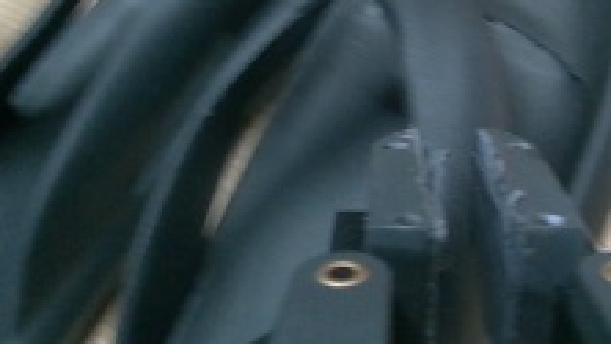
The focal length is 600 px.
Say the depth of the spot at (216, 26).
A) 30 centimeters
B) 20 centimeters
B)
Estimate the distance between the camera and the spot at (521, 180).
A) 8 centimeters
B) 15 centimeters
A)
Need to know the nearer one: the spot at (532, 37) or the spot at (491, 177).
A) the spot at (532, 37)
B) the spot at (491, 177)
B)
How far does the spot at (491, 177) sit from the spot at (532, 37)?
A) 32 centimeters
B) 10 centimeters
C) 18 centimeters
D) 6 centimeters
B)
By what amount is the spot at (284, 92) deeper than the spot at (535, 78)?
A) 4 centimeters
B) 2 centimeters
A)
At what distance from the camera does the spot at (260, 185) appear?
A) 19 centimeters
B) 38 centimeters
A)
